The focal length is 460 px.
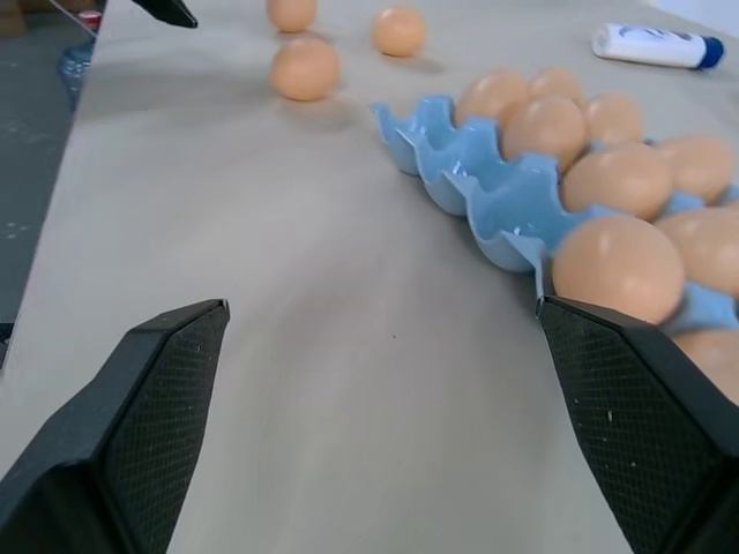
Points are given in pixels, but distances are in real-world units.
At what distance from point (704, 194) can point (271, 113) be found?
258mm

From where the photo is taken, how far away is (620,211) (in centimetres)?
20.2

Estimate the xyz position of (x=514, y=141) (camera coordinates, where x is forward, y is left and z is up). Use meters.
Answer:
(0.243, -0.081, 0.071)

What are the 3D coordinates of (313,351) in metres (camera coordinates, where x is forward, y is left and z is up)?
(0.171, 0.019, -0.029)

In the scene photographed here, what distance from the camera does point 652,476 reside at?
6.6 centimetres

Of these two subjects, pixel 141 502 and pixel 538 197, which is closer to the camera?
pixel 141 502

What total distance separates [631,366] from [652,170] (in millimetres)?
171

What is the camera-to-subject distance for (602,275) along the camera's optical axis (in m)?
0.161

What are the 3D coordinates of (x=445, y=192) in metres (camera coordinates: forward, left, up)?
(0.225, -0.040, 0.041)

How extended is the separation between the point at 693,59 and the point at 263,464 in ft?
1.982

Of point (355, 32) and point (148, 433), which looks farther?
point (355, 32)

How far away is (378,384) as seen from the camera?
16.4 centimetres

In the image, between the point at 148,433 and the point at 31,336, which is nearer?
the point at 148,433

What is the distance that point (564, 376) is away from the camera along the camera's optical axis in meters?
0.093

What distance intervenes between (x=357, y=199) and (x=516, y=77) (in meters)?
0.125

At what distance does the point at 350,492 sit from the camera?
0.444 ft

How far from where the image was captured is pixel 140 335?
0.240 ft

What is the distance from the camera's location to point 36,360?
0.159m

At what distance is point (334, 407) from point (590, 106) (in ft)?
0.752

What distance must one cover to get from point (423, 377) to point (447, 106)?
0.597 ft

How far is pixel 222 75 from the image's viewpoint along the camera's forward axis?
1.150 ft

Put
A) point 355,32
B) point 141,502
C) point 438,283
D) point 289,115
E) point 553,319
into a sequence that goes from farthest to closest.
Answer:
1. point 355,32
2. point 289,115
3. point 438,283
4. point 553,319
5. point 141,502

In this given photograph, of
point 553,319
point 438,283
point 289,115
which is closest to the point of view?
point 553,319
